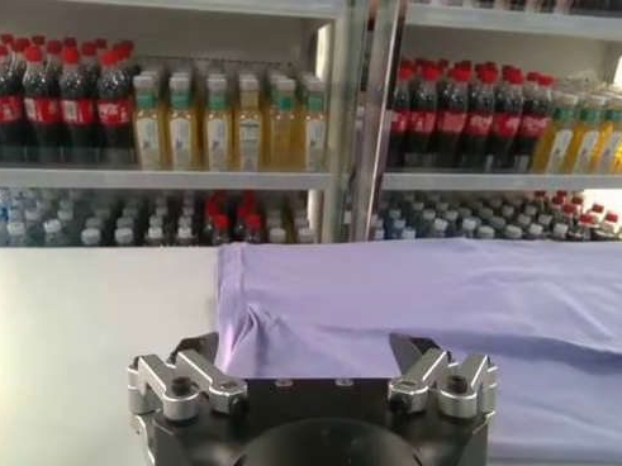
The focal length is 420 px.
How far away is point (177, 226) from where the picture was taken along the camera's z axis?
1.018 meters

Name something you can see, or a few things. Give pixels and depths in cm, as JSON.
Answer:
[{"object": "shirt", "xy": [446, 304], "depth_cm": 37.0}]

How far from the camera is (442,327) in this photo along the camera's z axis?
13.31 inches

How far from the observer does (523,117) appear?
103.3 cm

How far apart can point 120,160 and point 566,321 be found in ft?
2.766

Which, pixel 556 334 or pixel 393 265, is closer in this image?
pixel 556 334

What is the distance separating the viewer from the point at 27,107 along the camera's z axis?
31.48 inches

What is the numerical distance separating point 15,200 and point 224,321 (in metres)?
0.987

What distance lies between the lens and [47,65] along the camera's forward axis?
2.615 ft

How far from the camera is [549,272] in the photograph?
44.4cm

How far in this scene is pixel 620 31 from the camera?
99.3 centimetres

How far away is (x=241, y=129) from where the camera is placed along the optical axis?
900 mm

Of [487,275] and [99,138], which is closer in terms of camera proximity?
[487,275]

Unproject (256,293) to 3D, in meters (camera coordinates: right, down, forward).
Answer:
(-0.047, 0.052, 0.357)

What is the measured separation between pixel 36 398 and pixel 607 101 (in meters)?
1.283

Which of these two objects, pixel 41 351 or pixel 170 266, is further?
pixel 170 266

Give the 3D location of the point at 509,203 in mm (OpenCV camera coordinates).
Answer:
(604, -90, 1320)

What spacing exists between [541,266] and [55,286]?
0.472 metres
